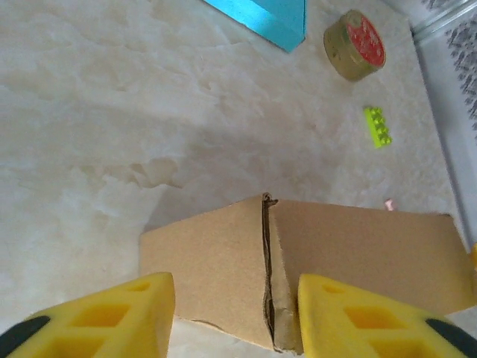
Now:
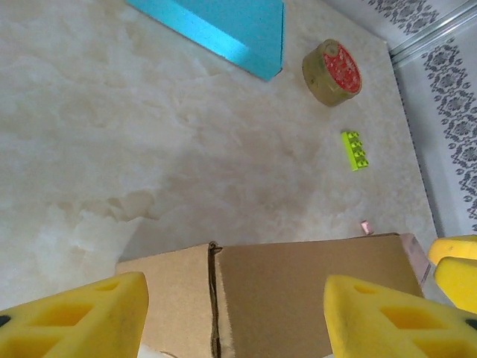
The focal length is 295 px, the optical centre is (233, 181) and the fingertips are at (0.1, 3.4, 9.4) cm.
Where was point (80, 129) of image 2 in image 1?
[101, 91]
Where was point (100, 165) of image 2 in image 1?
[122, 129]
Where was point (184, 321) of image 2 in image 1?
[226, 284]
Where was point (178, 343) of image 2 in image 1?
[217, 309]
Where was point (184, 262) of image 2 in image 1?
[228, 219]
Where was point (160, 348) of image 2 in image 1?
[192, 316]
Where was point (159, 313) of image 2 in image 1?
[192, 279]
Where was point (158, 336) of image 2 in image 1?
[190, 304]
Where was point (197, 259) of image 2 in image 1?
[246, 214]
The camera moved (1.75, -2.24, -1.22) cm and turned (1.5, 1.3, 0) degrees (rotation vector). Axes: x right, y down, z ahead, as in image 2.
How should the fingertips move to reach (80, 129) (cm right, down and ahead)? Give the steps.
Match in image 1: (101, 91)
Lens distortion: small
Without the rotation = (101, 91) rotated by (-1.5, -1.3, 0) degrees = (94, 98)
Disparity in y = 98 - 129 = -31 px
Pixels from centre = 98 - 181 = -83 px
Depth = (focal length · move down - pixels from centre · move ahead) / disparity = (295 · (-2.24) - (-83) · (-1.22)) / (-31) = (-660.8 - 101.26) / (-31) = -762.06 / (-31) = 24.6 cm
Right of the camera ≈ -12.9 cm
Down from the camera ≈ -4.4 cm
Offset = (right, down, depth) - fingertips = (-12.9, -4.4, 24.6) - (0.1, 3.4, 9.4) = (-13.0, -7.8, 15.2) cm
Would the fingertips close on that exact spot? no
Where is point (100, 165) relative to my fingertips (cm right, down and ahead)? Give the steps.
Match in image 1: (122, 129)
Lens distortion: small
Without the rotation = (122, 129) rotated by (-1.5, -1.3, 0) degrees = (115, 137)
Disparity in y = 137 - 165 = -28 px
Pixels from centre = 137 - 181 = -44 px
Depth = (focal length · move down - pixels from centre · move ahead) / disparity = (295 · (-2.24) - (-44) · (-1.22)) / (-28) = (-660.8 - 53.68) / (-28) = -714.48 / (-28) = 25.5 cm
Right of the camera = (x - centre x) · depth / focal length = (100 - 233) · 25.5 / 295 = -11.5 cm
Down from the camera = (y - centre y) · depth / focal length = (165 - 181) · 25.5 / 295 = -1.4 cm
Offset = (right, down, depth) - fingertips = (-11.5, -1.4, 25.5) - (0.1, 3.4, 9.4) = (-11.6, -4.8, 16.1) cm
Would the fingertips close on that exact spot? no
